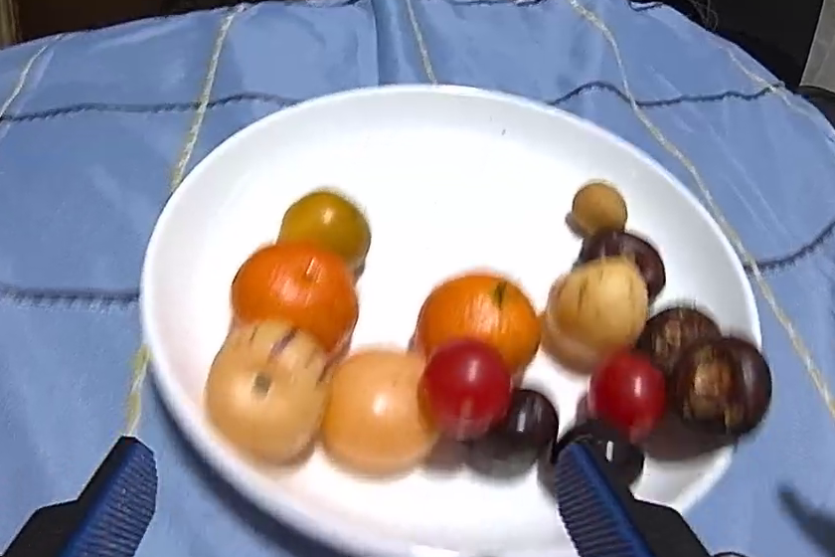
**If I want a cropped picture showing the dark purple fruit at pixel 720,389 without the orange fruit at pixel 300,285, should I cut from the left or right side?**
left

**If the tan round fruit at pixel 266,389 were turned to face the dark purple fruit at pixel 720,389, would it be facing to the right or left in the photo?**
right

